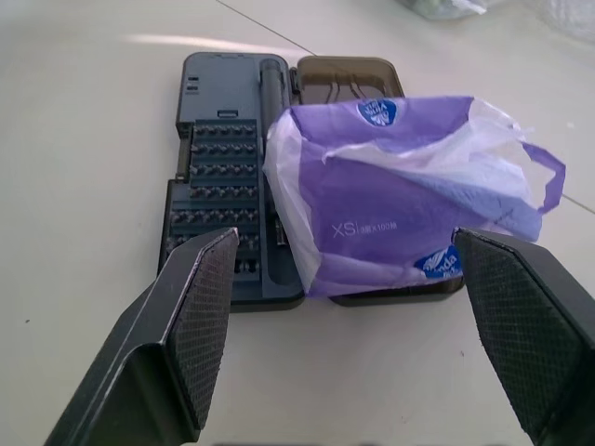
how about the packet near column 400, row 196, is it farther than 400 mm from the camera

no

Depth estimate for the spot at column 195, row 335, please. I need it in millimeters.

~67 mm

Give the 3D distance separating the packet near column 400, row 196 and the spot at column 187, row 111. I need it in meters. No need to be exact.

~0.16 m

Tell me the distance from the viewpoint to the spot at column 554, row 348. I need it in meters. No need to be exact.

~0.06 m

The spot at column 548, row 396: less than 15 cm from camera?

yes

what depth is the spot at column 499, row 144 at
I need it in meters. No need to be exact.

~0.16 m

